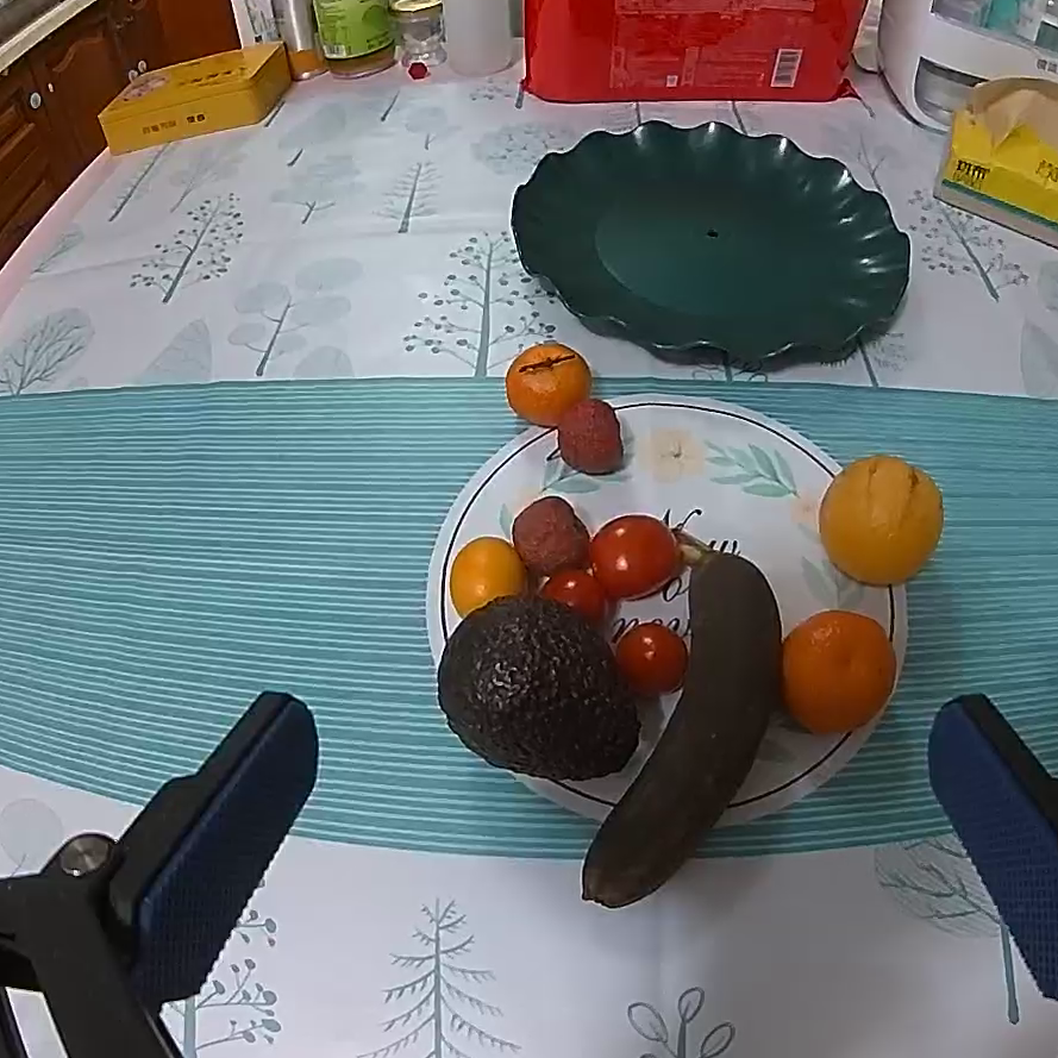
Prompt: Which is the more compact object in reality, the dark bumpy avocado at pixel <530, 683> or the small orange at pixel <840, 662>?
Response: the small orange

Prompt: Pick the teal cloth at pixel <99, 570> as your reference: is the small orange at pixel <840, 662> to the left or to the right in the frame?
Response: right

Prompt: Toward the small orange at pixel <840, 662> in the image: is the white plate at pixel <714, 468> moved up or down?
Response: down

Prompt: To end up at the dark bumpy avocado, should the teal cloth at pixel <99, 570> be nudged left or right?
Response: right

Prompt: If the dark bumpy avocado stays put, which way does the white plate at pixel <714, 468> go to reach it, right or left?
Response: left

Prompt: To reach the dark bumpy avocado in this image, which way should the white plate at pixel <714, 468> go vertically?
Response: down

